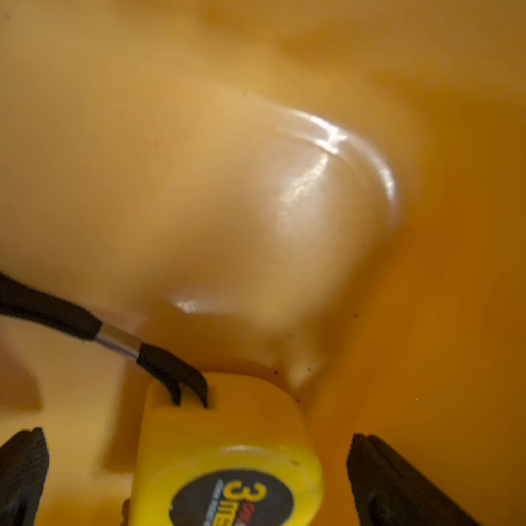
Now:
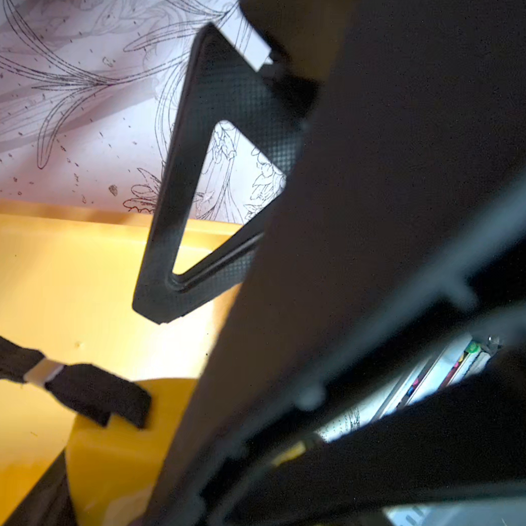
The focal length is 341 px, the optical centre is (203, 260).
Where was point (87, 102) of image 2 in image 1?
out of view
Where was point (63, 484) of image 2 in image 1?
moved
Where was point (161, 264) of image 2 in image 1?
moved
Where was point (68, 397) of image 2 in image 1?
moved
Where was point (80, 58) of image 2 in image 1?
out of view
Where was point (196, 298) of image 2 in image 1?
moved
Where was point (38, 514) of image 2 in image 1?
moved
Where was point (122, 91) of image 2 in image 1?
out of view
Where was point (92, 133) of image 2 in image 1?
out of view
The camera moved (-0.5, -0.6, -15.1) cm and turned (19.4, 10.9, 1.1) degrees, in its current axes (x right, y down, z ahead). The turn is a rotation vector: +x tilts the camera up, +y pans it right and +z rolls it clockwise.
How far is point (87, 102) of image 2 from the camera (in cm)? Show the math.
In image 1: out of view, so can't triangulate
Depth by eye ~ 19.9 cm
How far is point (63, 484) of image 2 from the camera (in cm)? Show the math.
In image 1: it moved, so can't triangulate
Depth by eye ~ 6.7 cm
